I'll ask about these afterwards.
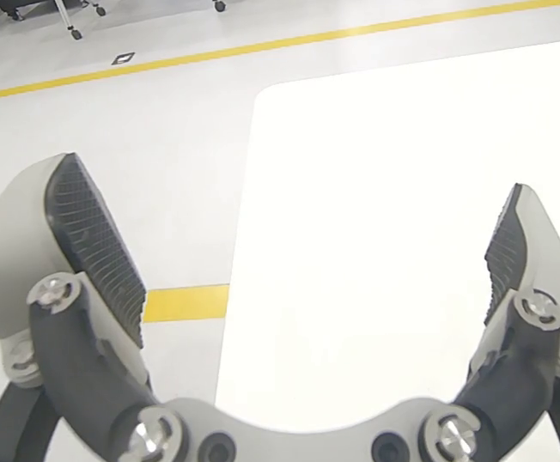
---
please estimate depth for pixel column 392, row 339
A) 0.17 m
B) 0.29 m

B

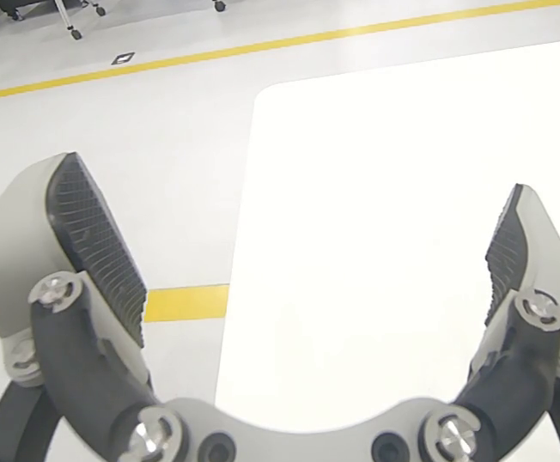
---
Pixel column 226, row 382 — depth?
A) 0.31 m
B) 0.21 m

A

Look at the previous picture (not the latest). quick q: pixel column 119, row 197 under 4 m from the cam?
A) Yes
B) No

A

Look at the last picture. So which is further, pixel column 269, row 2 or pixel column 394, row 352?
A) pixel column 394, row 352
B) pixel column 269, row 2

B

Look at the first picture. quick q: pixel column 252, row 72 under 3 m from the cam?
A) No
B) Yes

B

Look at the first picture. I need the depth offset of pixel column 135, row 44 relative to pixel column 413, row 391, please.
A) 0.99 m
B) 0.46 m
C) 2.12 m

C

